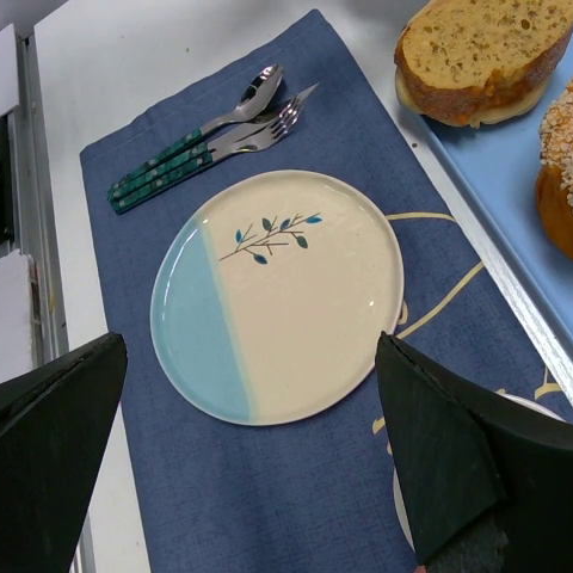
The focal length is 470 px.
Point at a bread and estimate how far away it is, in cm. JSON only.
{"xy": [475, 60], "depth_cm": 31.1}
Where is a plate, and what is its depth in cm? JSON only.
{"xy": [278, 287], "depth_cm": 36.6}
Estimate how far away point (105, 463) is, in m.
0.380
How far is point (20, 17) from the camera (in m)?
0.707
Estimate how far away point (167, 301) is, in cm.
40.2
